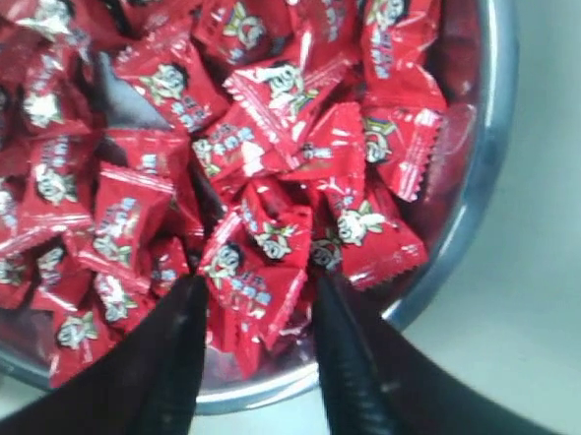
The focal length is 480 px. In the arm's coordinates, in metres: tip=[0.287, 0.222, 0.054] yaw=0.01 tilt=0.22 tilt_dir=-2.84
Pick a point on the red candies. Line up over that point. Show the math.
Red candies: pixel (247, 109)
Where the gripper would land: (288, 223)
Offset right in the picture ~ -0.017 m
Offset up in the picture ~ 0.034 m
Picture right, in the arm's axes = (cos(yaw), sin(yaw)) = (cos(0.01), sin(0.01)) = (1.000, 0.010)
Picture up, in the arm's axes = (-sin(yaw), cos(yaw)) = (-0.010, 1.000)
Move = offset right * picture right + offset up * picture up = -0.017 * (1.000, 0.010) + 0.034 * (-0.010, 1.000) = (-0.017, 0.034) m
New position = tip + move = (0.287, 0.222) + (-0.017, 0.034) = (0.270, 0.256) m
Distance to move = sqrt((-0.017)**2 + 0.034**2) = 0.038 m
Lined up to begin with (within 0.02 m)? 0.038 >= 0.02, so no
